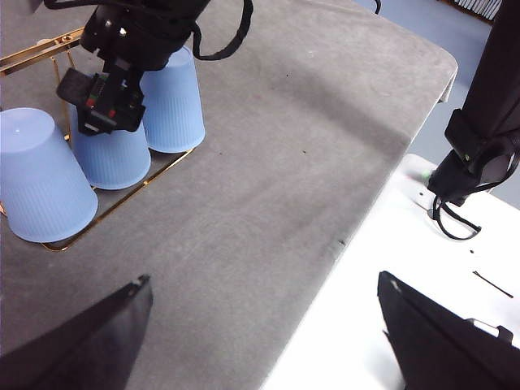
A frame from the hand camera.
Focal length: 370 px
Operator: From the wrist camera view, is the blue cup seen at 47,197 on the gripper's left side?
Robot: yes
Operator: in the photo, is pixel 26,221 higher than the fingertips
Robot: yes
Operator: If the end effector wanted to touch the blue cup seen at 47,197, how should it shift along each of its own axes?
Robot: left 19.4 centimeters, down 4.5 centimeters, forward 20.1 centimeters
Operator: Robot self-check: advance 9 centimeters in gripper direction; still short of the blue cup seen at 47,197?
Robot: yes
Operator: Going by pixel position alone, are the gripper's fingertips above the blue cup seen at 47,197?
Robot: no
